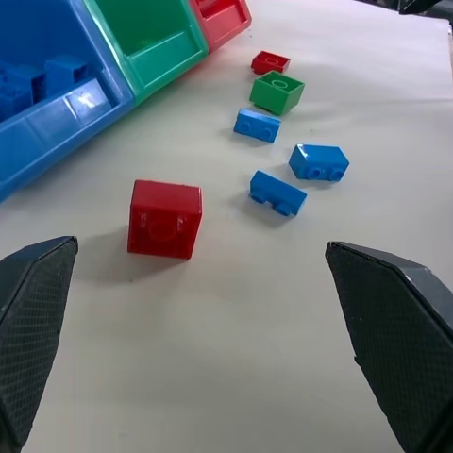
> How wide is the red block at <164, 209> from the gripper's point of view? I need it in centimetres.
Around 3.1cm
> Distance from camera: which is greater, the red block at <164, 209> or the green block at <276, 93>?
The green block
